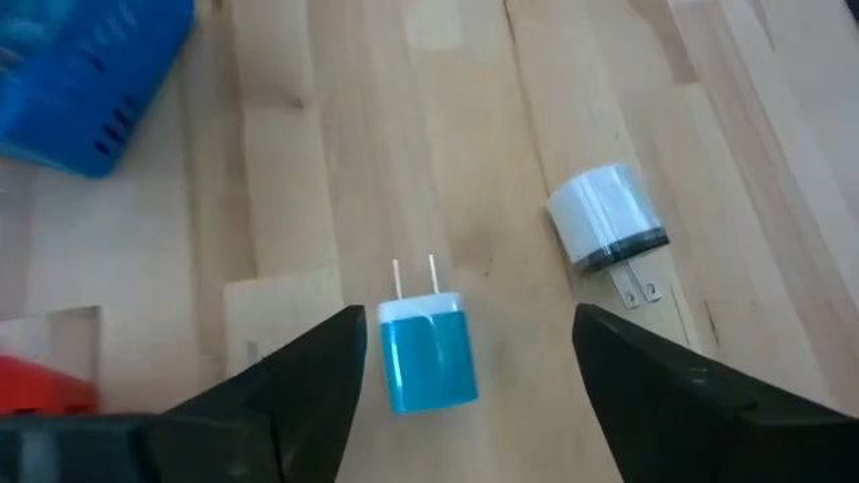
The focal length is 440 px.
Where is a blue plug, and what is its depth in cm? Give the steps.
Location: (430, 354)
Opposite edges: (380, 340), (466, 326)
Size in the image = √((466 - 380)² + (340 - 326)²) = 87 px
Real size ≈ 2.7 cm
Distance = focal length · real size / size in the image = 440 · 2.7 / 87 = 13.7 cm
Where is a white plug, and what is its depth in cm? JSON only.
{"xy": [607, 223], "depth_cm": 15.1}
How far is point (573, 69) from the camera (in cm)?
20.1
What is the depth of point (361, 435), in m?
0.151
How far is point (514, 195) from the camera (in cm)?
18.1
